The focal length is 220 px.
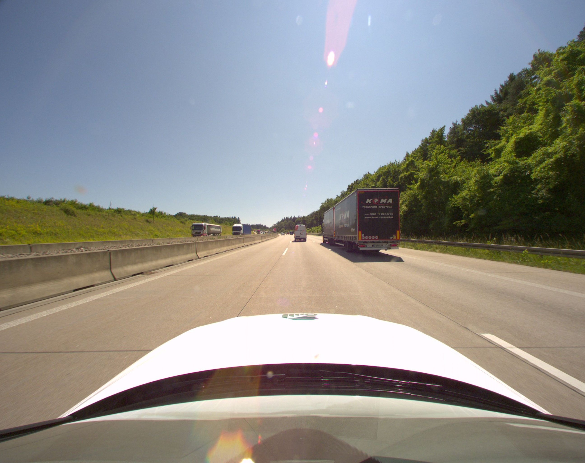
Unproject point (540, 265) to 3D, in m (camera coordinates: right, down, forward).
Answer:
(9.81, 1.41, 8.80)

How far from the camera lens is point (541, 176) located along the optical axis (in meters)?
12.2

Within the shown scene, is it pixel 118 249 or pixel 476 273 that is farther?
pixel 118 249

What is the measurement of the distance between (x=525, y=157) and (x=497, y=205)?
10.4 feet

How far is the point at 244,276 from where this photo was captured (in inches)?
302

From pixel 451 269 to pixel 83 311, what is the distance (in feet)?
37.1

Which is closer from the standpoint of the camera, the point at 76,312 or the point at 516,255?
the point at 76,312

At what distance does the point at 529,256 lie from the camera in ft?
31.9

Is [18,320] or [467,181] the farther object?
[467,181]

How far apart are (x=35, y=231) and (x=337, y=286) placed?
120 ft

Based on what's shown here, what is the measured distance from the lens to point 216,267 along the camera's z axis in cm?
996

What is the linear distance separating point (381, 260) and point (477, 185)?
1023 centimetres

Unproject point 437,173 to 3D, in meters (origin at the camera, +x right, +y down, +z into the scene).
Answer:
(14.77, -5.92, 22.99)

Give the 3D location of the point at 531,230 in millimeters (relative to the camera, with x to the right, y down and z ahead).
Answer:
(13360, -1, 12467)

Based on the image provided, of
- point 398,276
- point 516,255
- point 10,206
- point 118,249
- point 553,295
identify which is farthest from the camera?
point 10,206

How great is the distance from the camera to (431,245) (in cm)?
1681

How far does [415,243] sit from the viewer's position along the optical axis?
19.6 m

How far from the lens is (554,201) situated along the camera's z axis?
37.8 feet

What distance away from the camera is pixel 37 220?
27603mm

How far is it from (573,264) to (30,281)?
1652 centimetres

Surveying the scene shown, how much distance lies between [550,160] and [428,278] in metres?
11.3

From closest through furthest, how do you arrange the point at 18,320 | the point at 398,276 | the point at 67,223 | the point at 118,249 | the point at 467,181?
the point at 18,320 → the point at 398,276 → the point at 118,249 → the point at 467,181 → the point at 67,223

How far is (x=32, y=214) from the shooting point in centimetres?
2784
